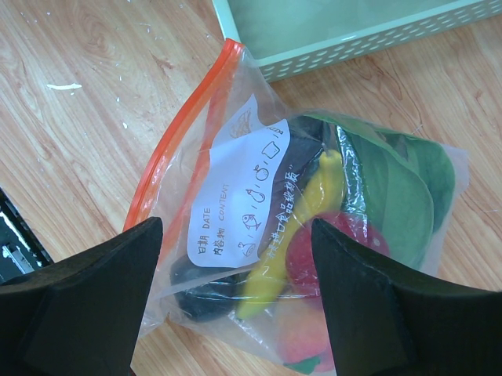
Relative to the yellow banana, which way is the white label in the photo: right or left?
left
If the gripper's fingertips can go 19 centimeters, is the red fruit at [302, 274] close enough to reach in a straight line?
yes
If the robot picked up the white label and carried it over to the red fruit at [302, 274], would it move up or down in the image?
down
